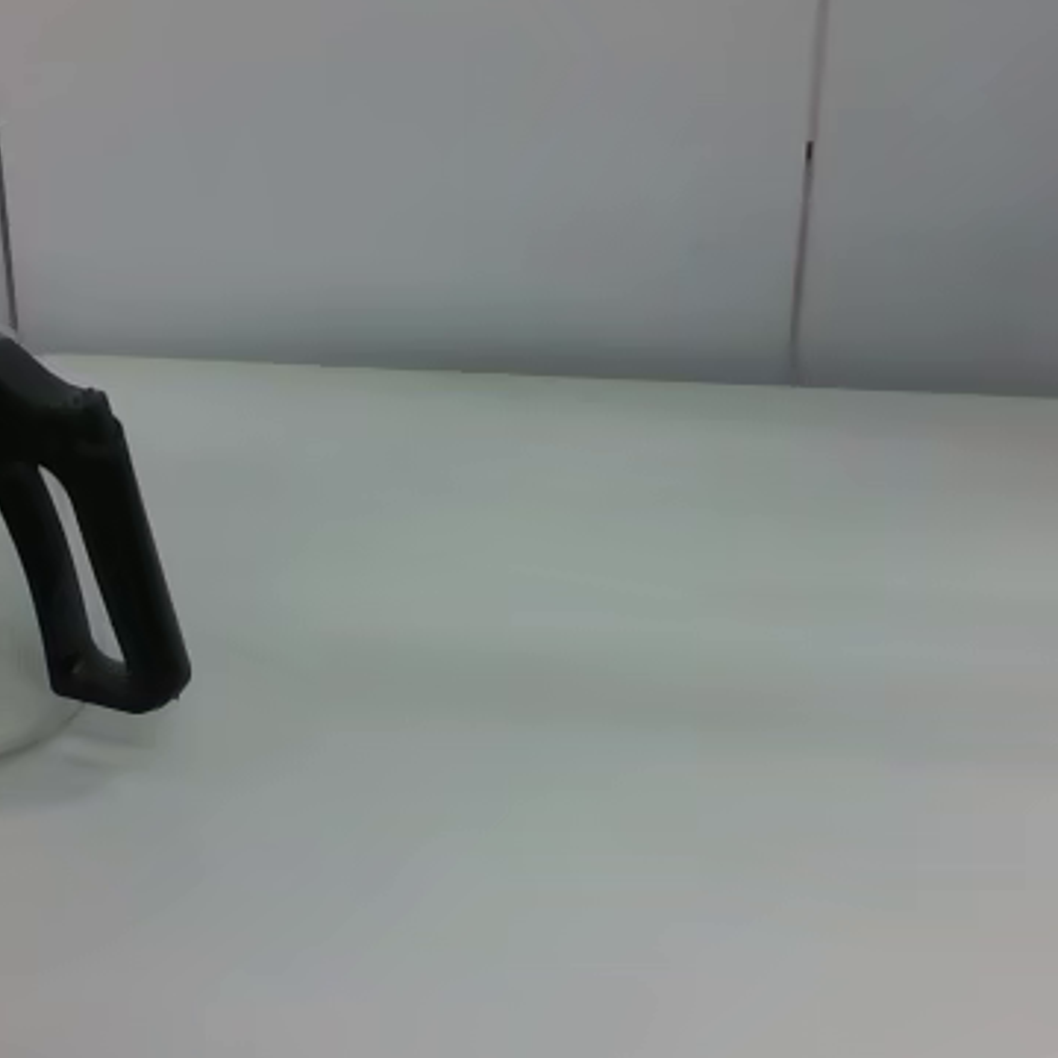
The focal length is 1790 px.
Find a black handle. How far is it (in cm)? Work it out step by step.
Pixel: (22, 418)
Endpoints: (2, 335), (145, 709)
Apparent span = √((145 − 2)² + (709 − 335)²) = 400 px
Real span ≈ 10.9 cm
Depth = focal length × real span / apparent span = 1790 × 10.9 / 400 = 48.8 cm
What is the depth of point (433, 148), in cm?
82.8
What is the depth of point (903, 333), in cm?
82.0
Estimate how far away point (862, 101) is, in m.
0.78
